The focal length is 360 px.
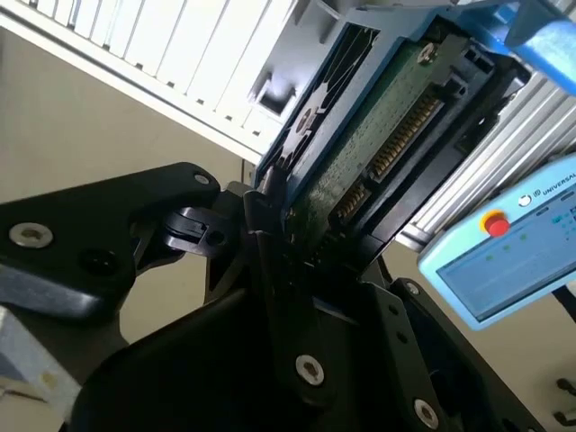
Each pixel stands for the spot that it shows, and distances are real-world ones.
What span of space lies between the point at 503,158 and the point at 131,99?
1174 millimetres

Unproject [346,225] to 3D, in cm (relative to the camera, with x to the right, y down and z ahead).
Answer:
(1.8, 0.3, 10.4)

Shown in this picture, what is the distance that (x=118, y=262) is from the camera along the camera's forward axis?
71 mm

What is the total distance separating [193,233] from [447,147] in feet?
0.243

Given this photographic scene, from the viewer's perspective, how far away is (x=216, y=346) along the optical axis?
2.80 inches

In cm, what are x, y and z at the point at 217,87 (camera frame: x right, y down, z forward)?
(-8.6, -15.8, 44.3)

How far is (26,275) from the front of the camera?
0.197 feet

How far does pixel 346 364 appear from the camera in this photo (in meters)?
0.083

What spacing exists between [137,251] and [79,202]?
1.9 cm

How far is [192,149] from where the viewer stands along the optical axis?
133.5cm

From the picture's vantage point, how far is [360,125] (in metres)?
0.110

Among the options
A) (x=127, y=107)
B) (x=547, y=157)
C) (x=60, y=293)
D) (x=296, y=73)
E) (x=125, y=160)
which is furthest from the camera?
(x=125, y=160)

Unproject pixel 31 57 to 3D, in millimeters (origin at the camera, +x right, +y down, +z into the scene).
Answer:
(-841, -521, 1166)

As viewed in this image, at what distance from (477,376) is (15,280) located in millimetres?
104

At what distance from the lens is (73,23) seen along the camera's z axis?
40.7cm

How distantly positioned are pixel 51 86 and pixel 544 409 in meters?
3.088

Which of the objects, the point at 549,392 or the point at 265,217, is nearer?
the point at 265,217

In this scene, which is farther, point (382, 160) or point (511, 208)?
point (511, 208)

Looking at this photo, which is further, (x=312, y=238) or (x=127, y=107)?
(x=127, y=107)

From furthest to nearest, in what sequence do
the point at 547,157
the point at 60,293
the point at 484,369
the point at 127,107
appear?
the point at 127,107, the point at 547,157, the point at 484,369, the point at 60,293

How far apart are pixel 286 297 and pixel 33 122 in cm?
155.7

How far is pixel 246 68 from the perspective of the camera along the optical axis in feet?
1.416

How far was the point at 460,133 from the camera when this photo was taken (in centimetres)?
8.8
